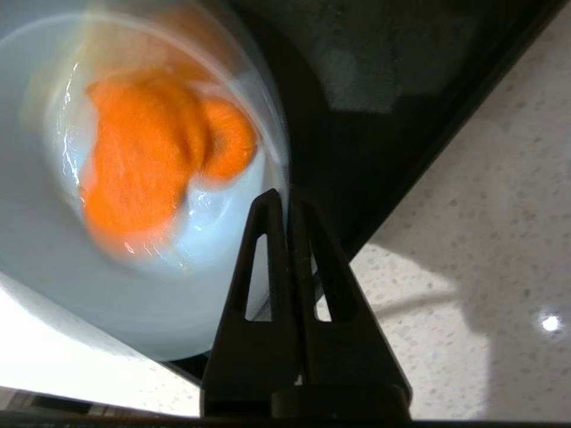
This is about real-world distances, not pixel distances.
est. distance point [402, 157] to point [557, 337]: 11.4 cm
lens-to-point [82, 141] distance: 15.7 cm
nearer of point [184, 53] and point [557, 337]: point [184, 53]
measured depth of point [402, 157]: 15.9 cm
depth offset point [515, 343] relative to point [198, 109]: 4.4 cm
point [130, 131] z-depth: 14.7 cm
